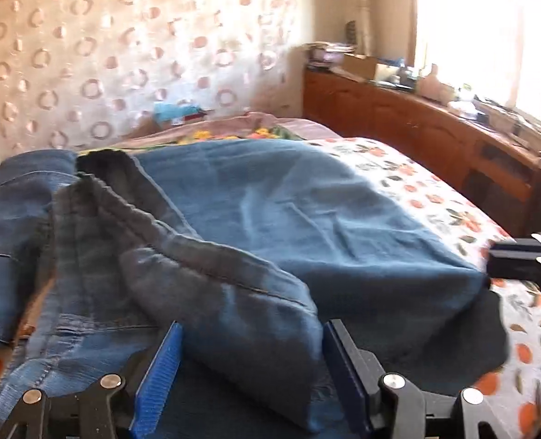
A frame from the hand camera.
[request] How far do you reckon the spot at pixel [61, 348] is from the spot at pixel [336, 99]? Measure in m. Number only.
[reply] 2.08
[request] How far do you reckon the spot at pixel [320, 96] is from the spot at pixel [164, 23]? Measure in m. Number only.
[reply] 1.24
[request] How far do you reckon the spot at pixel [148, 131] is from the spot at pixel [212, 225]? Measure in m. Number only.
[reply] 1.96
